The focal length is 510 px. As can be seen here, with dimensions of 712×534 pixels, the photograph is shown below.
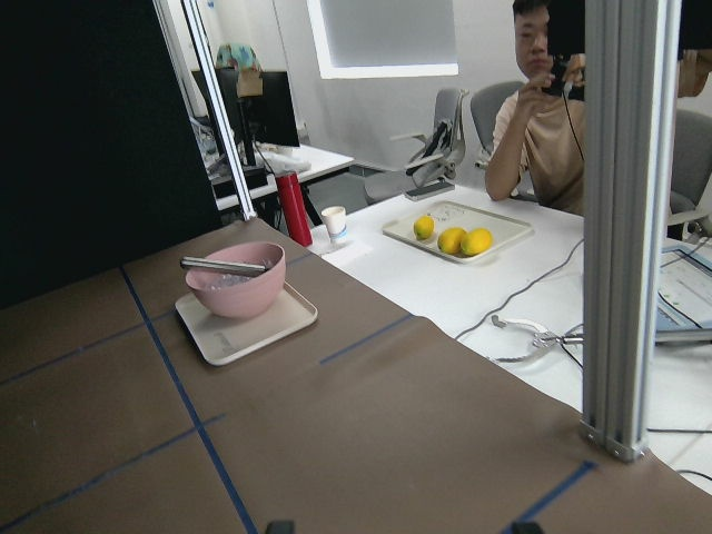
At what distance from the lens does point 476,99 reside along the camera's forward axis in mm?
2513

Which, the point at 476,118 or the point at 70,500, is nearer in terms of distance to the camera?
the point at 70,500

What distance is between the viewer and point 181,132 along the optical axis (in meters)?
1.435

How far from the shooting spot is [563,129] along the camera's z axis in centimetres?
150.3

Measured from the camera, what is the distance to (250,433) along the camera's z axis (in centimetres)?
72.0

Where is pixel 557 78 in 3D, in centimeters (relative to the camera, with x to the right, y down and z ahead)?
(49.3, -46.0, 126.4)

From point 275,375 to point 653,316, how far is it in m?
0.551

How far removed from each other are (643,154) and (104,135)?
1.290 meters

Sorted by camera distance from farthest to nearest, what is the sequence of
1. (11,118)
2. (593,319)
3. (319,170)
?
(319,170) → (11,118) → (593,319)

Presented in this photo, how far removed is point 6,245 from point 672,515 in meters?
1.432

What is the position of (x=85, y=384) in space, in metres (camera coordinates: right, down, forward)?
(-0.481, 0.210, 0.907)

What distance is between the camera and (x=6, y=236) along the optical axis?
4.134ft

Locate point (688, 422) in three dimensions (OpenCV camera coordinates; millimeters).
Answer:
(468, 222, 725)

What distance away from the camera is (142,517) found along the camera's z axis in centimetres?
62.1

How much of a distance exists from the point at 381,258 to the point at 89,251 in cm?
77.6

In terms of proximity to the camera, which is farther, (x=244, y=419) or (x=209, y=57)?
(x=209, y=57)

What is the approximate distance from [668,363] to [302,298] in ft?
2.122

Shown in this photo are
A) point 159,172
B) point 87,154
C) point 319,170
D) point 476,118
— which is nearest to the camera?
point 87,154

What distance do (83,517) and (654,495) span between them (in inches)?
25.98

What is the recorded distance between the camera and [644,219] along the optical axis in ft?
1.454

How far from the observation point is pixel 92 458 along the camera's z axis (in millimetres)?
732

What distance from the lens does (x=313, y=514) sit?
0.583m

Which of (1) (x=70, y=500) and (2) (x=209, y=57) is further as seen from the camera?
(2) (x=209, y=57)
